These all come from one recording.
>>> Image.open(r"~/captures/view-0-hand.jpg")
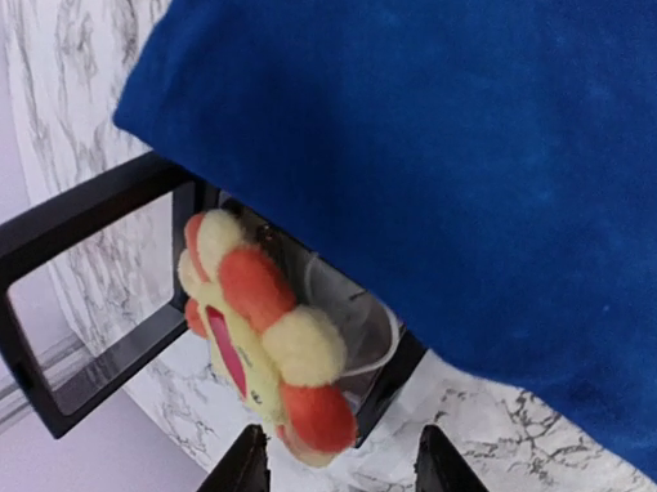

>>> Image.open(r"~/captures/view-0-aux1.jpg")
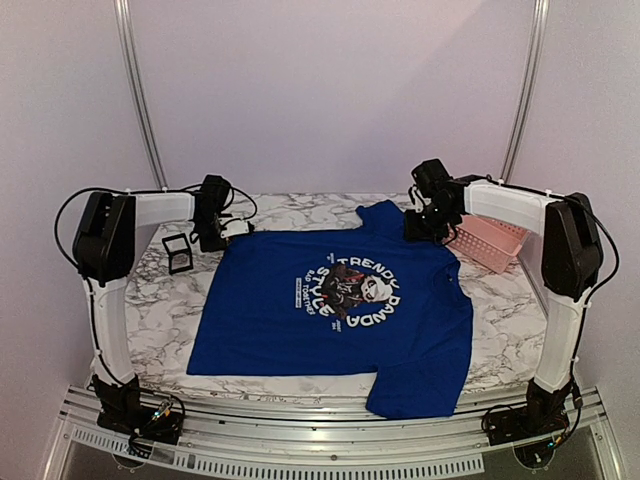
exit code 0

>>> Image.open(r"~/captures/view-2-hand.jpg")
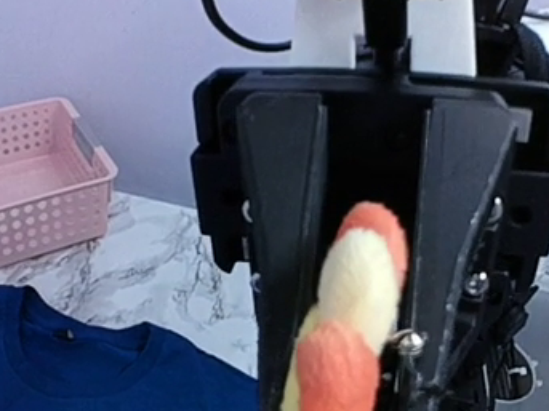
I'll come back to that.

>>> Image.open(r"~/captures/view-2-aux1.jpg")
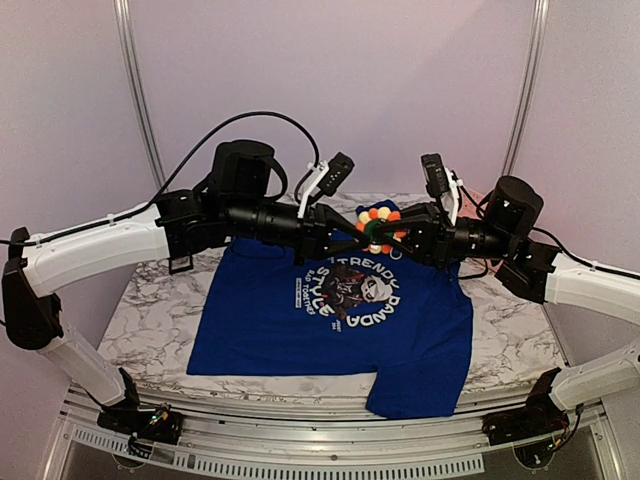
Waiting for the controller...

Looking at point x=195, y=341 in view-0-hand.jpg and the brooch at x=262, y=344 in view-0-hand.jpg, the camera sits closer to the brooch at x=262, y=344 in view-0-hand.jpg.
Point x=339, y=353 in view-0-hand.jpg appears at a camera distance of 82 millimetres.
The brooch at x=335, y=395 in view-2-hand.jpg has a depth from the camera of 59 millimetres.
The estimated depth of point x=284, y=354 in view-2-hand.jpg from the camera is 84 millimetres.
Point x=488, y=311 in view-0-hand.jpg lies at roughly 69 millimetres from the camera.
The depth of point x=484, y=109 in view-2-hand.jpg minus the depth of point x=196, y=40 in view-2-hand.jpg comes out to -519 millimetres.
